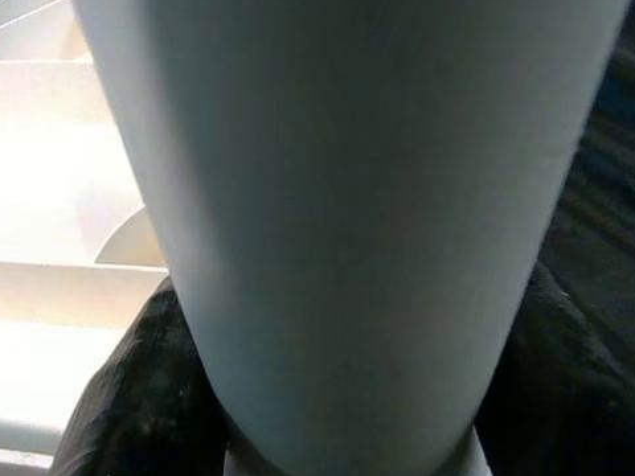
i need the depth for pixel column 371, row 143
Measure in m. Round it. 0.05m.
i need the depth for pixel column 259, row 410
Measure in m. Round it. 0.06m.
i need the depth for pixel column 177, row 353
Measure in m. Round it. 0.06m.
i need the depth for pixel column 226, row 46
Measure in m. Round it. 0.04m.
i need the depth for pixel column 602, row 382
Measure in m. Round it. 0.06m.
